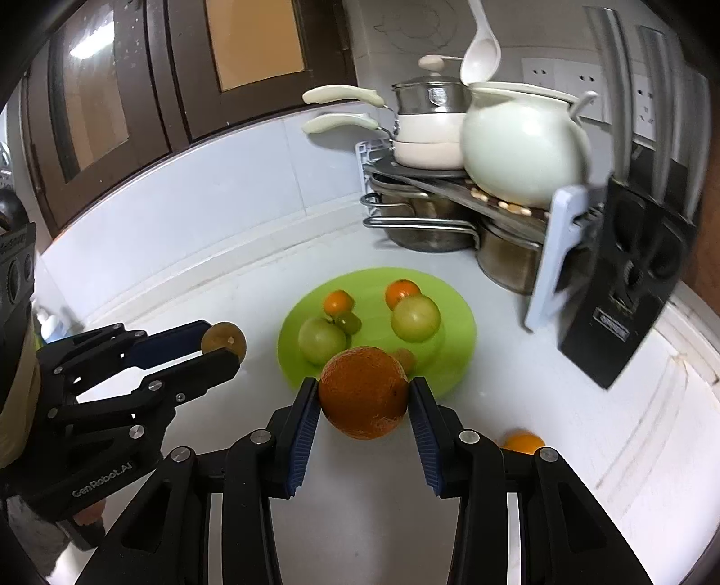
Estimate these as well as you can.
What's the z-distance of the small orange at [522, 442] from the camera? -> about 17.2 cm
What's the z-distance of the plate at [459, 329] from the camera? -> about 28.6 cm
What's the z-distance of the spot at pixel [315, 294] from the camera? -> about 36.4 cm
What's the z-distance of the spot at pixel [551, 216] from the camera? -> about 18.6 cm
What's the z-distance of the spot at pixel [183, 443] from the camera? -> about 23.3 cm
